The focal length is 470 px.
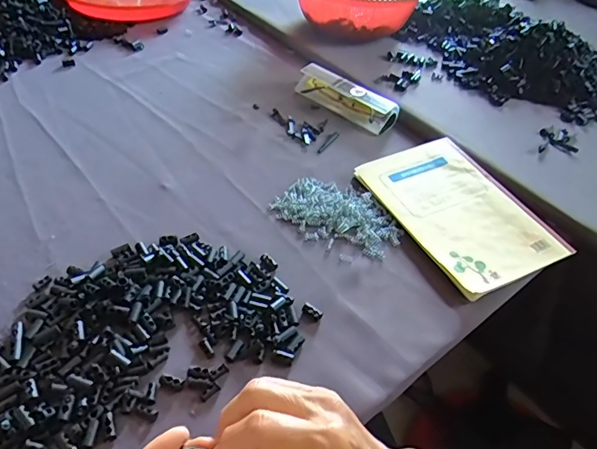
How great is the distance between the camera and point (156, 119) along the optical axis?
0.631m

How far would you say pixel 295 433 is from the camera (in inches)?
9.66

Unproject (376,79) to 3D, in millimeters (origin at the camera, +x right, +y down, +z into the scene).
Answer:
(120, -223, 726)

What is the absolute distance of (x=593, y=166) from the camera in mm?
601

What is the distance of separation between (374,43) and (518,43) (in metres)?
0.231

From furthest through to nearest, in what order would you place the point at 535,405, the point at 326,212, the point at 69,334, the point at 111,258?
the point at 535,405 > the point at 326,212 > the point at 111,258 > the point at 69,334

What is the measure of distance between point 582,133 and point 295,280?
488mm

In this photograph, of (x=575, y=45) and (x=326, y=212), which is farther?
(x=575, y=45)

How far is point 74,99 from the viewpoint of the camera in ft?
2.148

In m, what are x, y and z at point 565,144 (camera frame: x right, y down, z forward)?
(0.361, -0.108, 0.635)

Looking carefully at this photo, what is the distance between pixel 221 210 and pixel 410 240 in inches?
8.13

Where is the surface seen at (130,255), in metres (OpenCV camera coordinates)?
(-0.162, 0.030, 0.452)

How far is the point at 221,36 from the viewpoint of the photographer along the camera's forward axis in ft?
2.735

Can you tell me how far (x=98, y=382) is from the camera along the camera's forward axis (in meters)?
0.356

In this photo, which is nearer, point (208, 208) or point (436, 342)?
point (436, 342)

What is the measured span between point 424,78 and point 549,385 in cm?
50.1

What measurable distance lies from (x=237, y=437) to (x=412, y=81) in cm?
61.6

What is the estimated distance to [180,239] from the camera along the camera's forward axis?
0.476 m

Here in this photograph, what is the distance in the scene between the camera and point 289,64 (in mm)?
768

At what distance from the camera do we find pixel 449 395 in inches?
29.22

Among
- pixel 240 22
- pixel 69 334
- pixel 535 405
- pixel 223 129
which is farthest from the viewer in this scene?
pixel 240 22

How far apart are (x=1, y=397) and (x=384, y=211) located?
38.7cm
